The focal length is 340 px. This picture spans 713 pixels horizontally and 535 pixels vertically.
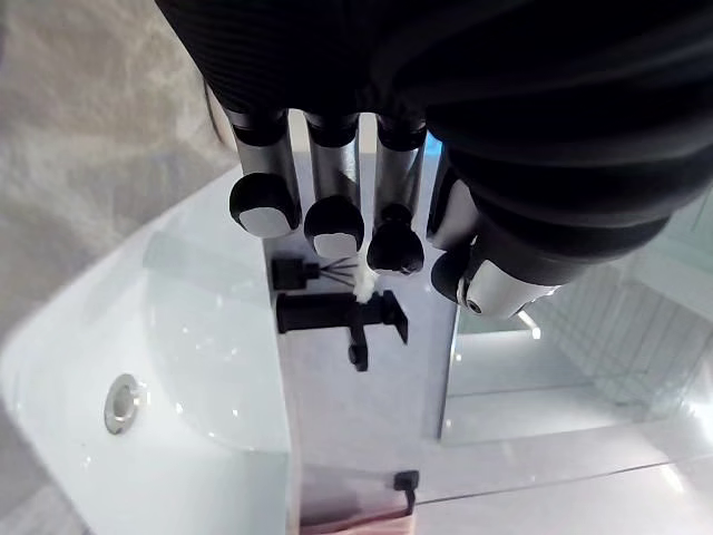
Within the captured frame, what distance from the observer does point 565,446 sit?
2.678 feet

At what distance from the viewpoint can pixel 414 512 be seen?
802 millimetres

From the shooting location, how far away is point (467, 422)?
2.392 ft

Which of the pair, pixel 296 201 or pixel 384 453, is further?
pixel 384 453

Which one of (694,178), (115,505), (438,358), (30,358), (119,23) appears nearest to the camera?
(694,178)

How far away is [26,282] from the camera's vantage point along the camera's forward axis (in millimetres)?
164

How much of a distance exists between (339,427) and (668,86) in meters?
0.701

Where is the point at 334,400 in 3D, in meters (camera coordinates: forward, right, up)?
(0.635, -0.063, -0.230)

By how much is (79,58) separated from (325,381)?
562mm

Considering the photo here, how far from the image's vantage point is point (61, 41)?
118 millimetres

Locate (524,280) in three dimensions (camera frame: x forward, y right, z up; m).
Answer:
(0.076, 0.036, 0.000)

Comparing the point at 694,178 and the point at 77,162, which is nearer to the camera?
the point at 694,178

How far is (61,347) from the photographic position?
22.9cm

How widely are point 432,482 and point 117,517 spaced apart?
67.2 centimetres

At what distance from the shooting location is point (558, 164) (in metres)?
0.046

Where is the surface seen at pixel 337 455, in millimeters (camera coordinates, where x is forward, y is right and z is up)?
(686, -63, -361)

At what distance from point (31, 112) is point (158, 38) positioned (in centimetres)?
7.2

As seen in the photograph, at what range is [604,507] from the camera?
0.932 meters

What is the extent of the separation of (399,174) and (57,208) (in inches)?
6.39

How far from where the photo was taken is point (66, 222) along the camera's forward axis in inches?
6.47

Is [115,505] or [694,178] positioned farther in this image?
[115,505]

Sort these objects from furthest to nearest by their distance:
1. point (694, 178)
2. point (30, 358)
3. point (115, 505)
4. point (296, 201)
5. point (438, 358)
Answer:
point (438, 358) → point (115, 505) → point (30, 358) → point (296, 201) → point (694, 178)

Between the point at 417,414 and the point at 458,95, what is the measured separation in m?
0.709
